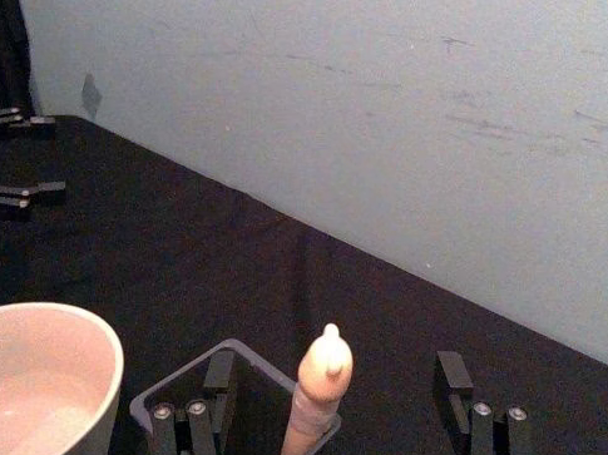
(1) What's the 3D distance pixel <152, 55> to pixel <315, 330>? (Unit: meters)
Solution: 0.446 meters
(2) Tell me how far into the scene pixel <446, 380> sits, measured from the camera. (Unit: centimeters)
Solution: 14.9 centimeters
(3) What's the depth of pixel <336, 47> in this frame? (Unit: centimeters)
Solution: 45.4 centimeters
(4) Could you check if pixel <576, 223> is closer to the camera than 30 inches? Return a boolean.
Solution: True
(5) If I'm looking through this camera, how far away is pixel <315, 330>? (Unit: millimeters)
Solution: 403 millimeters
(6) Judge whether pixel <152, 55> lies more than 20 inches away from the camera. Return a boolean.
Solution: True
